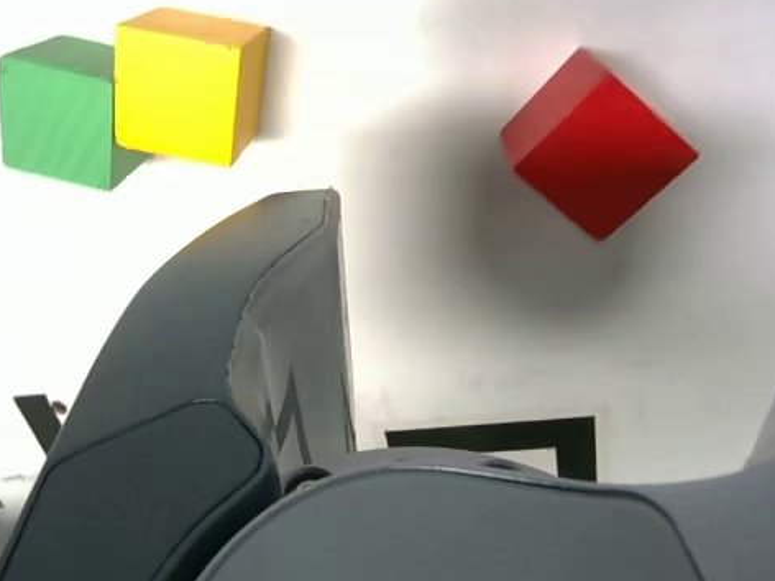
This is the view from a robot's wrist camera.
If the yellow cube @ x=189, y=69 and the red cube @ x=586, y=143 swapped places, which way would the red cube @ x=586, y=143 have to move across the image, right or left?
Left.
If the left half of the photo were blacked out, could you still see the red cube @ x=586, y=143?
Yes.
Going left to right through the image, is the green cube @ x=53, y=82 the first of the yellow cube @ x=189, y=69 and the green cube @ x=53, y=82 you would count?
Yes.
